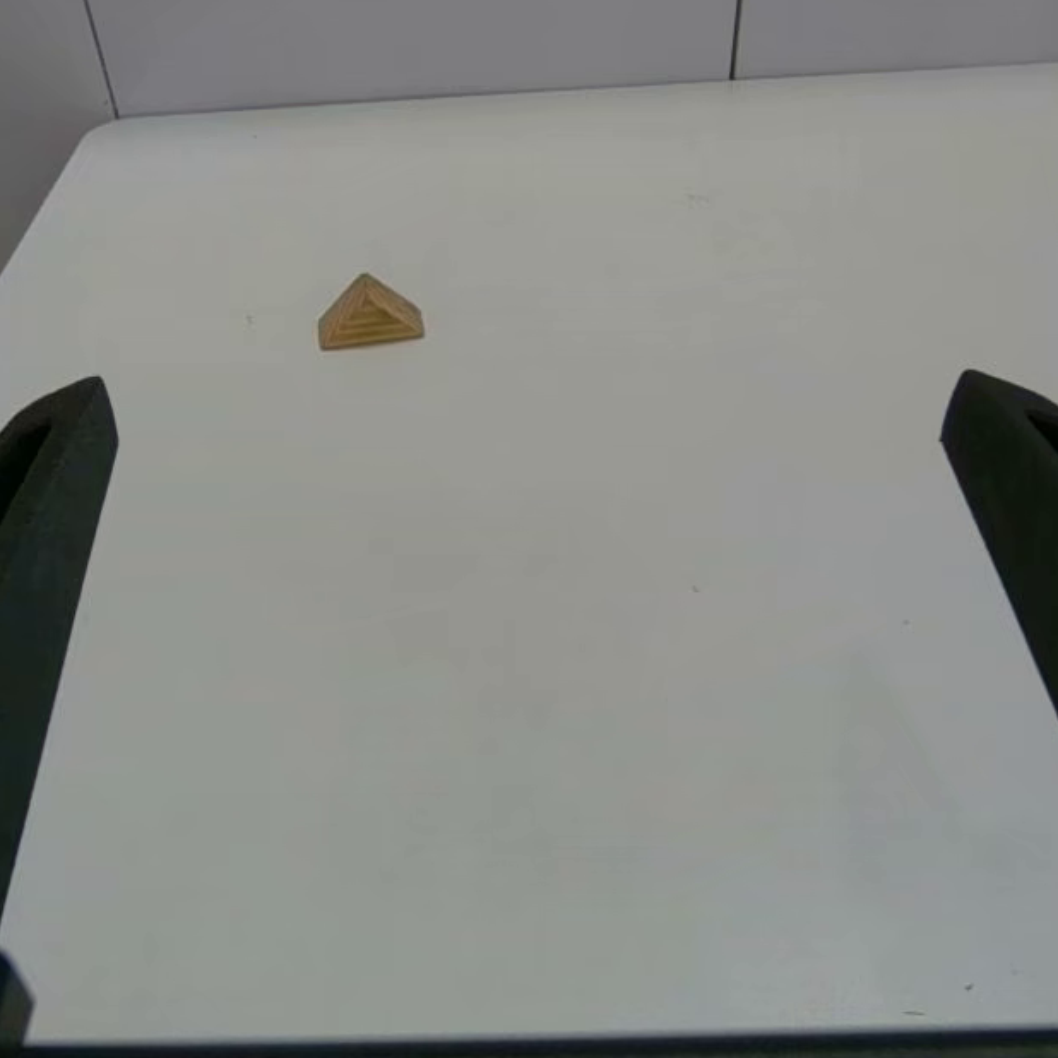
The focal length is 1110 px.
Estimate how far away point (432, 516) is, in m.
0.42
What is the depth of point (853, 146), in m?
0.63
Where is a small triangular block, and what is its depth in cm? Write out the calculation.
Location: (368, 315)
Edges: (322, 315), (412, 303)
Apparent size = √((412 − 322)² + (315 − 303)²) = 91 px
Actual size ≈ 4.2 cm
Distance = focal length × actual size / apparent size = 1110 × 4.2 / 91 = 51.2 cm
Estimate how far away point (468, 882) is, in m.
0.31
